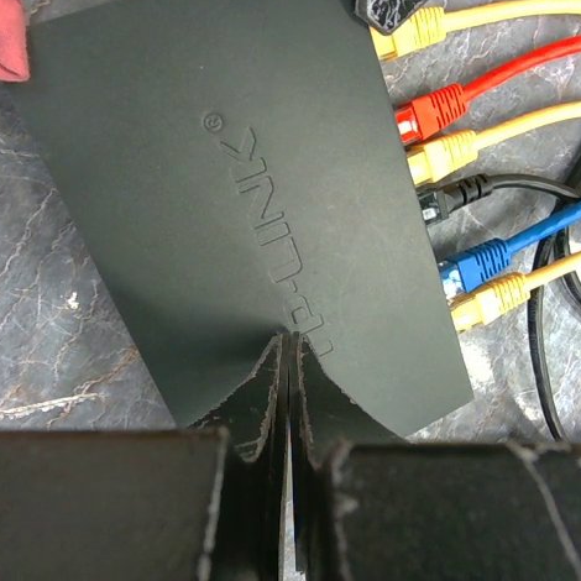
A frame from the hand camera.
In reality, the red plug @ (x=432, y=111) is 13 mm wide.
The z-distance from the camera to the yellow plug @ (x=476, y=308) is 180 mm.
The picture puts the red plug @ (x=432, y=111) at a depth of 162 mm.
